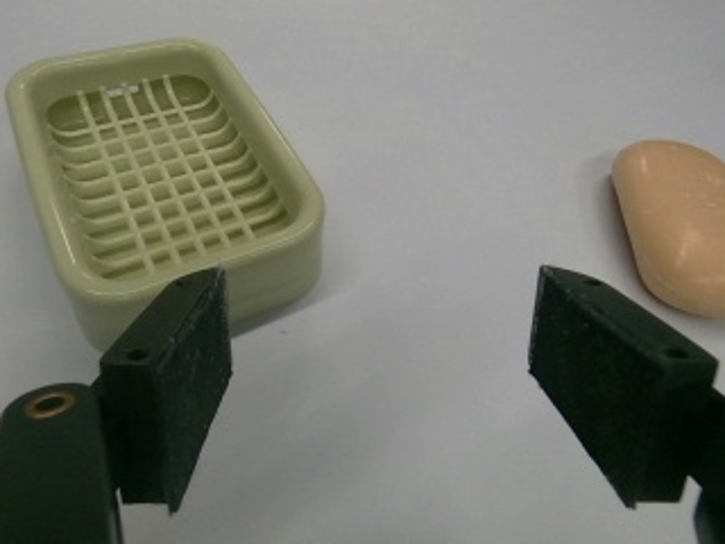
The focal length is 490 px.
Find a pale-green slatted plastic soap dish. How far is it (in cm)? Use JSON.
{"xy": [175, 191], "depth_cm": 17.9}
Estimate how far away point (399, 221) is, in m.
0.205
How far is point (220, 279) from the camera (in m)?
0.097
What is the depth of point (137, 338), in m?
0.074
